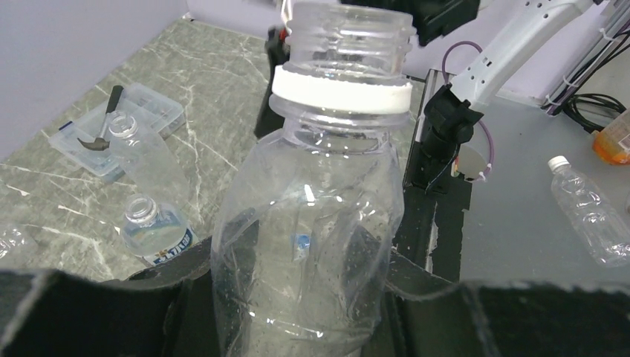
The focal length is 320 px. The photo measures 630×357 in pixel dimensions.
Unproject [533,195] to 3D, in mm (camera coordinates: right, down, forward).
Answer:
(423, 28, 614)

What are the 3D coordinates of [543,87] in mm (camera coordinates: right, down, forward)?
(556, -226, 769)

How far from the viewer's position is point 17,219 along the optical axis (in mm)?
517

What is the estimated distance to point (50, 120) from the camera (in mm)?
644

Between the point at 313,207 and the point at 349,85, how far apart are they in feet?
0.089

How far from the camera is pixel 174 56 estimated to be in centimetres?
79.5

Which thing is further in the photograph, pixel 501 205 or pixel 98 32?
pixel 98 32

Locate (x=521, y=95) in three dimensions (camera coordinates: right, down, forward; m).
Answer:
(0.517, -0.211, 0.790)

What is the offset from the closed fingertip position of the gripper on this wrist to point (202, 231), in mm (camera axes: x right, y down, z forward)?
(-178, 67, 378)

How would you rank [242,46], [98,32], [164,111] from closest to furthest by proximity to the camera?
[164,111] → [98,32] → [242,46]

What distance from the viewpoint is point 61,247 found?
1.623 feet

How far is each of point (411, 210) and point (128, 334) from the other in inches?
22.20

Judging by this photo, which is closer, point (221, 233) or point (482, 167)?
point (221, 233)

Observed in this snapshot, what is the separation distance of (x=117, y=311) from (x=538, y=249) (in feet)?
2.148

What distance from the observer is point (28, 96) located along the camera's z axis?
596 mm

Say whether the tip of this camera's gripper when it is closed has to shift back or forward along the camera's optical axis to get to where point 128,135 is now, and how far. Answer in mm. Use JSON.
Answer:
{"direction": "forward", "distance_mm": 248}

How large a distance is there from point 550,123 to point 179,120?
831 mm

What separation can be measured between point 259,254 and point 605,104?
3.458 feet

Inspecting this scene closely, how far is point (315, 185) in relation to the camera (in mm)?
73

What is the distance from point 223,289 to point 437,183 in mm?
585

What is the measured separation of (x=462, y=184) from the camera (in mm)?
615

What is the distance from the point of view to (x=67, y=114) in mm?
658

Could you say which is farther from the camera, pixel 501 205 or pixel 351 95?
pixel 501 205

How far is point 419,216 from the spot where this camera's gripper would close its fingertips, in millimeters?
464

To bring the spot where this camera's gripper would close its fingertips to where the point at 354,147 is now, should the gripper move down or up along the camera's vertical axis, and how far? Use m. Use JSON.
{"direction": "up", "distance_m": 0.025}

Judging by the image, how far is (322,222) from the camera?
0.072 m

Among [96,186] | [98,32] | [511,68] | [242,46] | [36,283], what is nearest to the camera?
[36,283]
